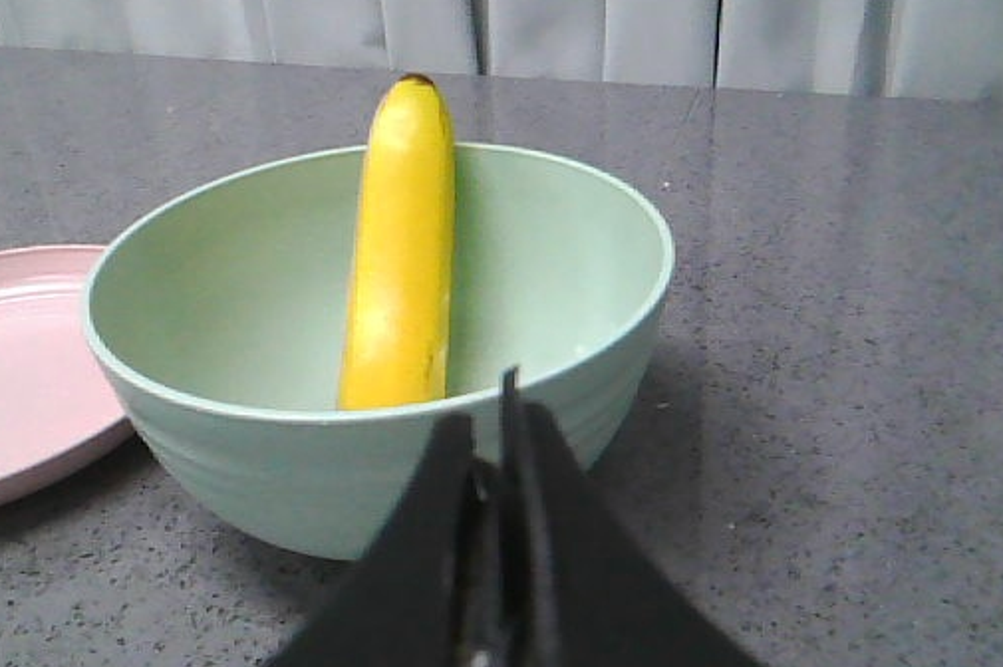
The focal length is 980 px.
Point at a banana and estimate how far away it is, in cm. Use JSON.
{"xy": [406, 229], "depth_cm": 38.1}
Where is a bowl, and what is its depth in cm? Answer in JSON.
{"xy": [215, 300], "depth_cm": 39.2}
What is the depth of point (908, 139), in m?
0.666
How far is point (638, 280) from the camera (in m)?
0.349
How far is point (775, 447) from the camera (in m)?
0.382
